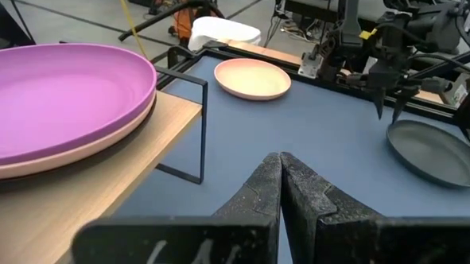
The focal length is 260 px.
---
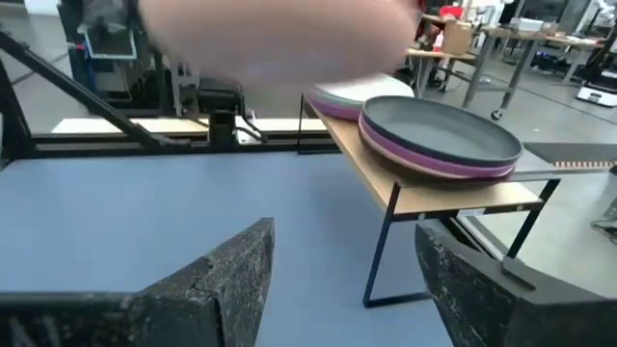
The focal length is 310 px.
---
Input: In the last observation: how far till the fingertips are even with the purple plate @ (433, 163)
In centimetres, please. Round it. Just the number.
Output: 20
